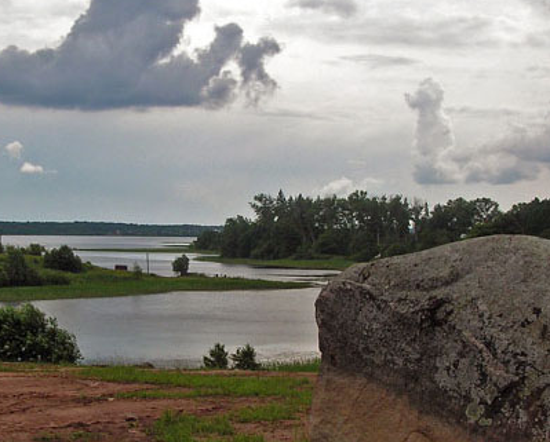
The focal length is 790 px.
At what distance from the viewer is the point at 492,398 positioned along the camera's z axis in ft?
16.9

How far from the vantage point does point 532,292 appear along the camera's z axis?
5289 millimetres

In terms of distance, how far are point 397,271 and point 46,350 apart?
1778 cm

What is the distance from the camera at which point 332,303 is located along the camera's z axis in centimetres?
613

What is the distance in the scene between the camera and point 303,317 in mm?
39115

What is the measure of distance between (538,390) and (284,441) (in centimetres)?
477

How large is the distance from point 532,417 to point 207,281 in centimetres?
5692

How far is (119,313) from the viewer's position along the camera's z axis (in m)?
41.0

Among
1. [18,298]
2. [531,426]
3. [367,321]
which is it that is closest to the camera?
[531,426]

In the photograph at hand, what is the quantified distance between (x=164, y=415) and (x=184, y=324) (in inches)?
1020

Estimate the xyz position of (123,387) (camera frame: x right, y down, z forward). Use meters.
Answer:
(-2.72, 2.99, 13.87)

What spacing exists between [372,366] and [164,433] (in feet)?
14.4

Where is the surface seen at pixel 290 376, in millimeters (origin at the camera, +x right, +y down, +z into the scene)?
(306, 3197, 16064)

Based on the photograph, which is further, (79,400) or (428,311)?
(79,400)

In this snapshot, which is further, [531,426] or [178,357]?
[178,357]

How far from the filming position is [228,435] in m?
9.48

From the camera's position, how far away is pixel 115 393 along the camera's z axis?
13.0 metres

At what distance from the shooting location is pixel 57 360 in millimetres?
21690

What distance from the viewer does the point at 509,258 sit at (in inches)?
219

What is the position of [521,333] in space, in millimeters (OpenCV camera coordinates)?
(1586, 732, 5141)

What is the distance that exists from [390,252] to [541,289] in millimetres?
66800

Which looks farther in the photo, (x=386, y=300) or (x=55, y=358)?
(x=55, y=358)

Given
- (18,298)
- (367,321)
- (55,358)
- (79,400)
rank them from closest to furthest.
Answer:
(367,321) → (79,400) → (55,358) → (18,298)
